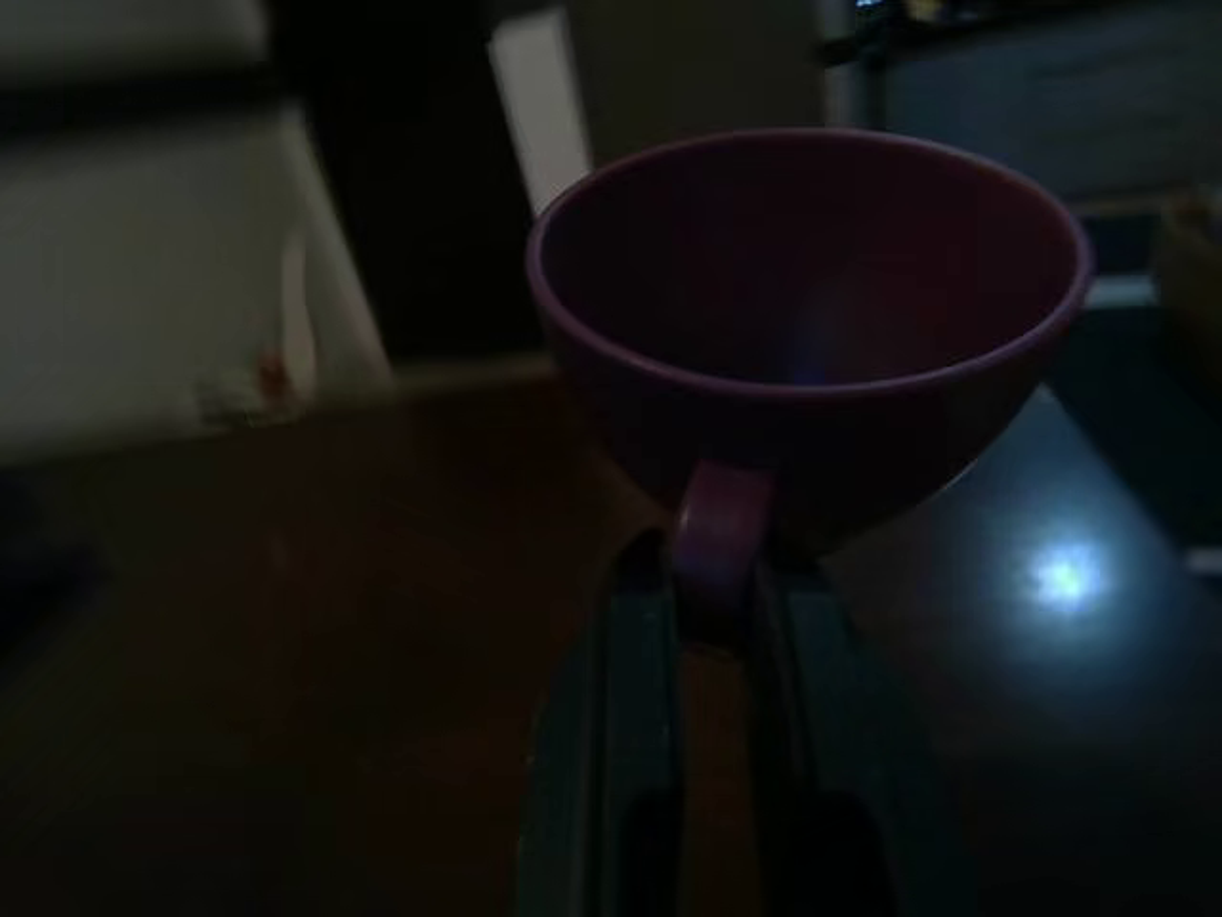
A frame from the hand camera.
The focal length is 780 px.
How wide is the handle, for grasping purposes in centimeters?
I'd put it at 1 centimetre.
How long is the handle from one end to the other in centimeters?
About 2 centimetres, I think.
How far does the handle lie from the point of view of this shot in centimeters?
10 centimetres from the camera.
